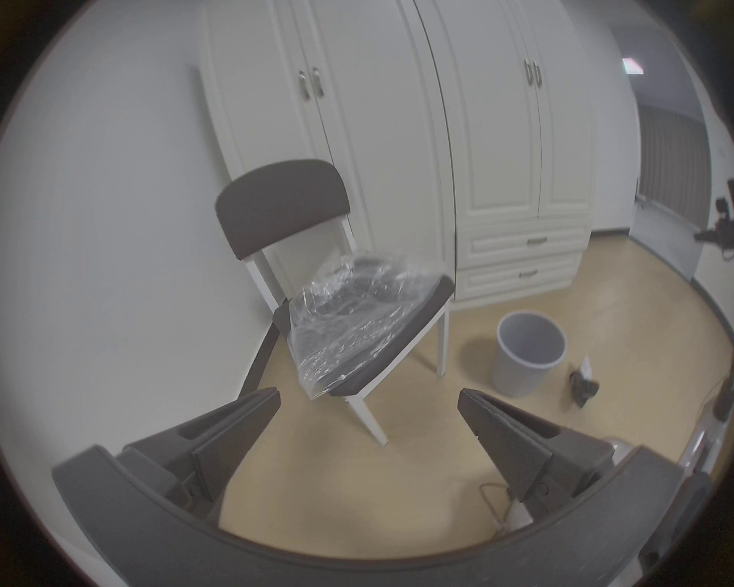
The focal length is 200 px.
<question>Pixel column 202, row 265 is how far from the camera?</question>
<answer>Close to 67.3 centimeters.</answer>
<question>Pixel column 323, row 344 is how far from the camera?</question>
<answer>Close to 30.2 centimeters.</answer>
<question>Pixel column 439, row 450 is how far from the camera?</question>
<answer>Close to 49.5 centimeters.</answer>
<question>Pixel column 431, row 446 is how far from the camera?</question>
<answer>Close to 51.2 centimeters.</answer>
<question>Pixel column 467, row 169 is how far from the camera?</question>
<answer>Close to 58.1 centimeters.</answer>
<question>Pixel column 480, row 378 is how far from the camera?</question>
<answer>Close to 65.2 centimeters.</answer>
